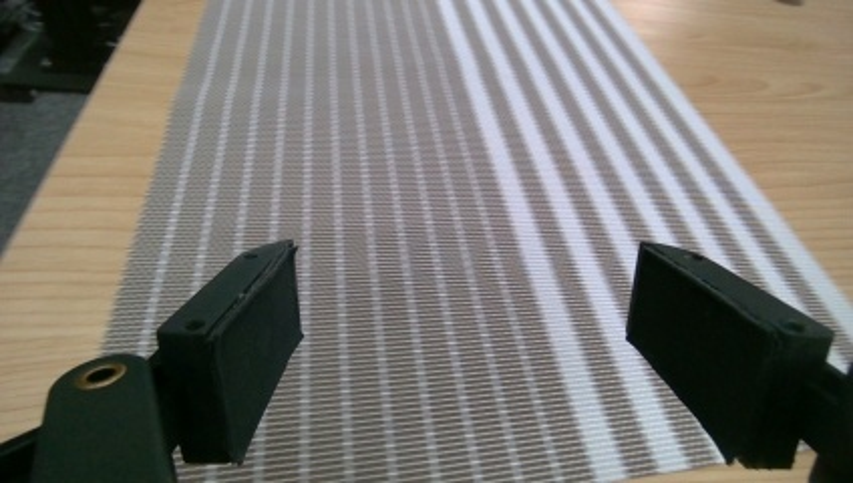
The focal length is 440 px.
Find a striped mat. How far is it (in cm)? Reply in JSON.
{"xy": [423, 182], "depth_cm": 20.1}
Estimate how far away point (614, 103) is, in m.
0.27
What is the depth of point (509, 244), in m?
0.19
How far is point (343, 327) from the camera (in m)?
0.15
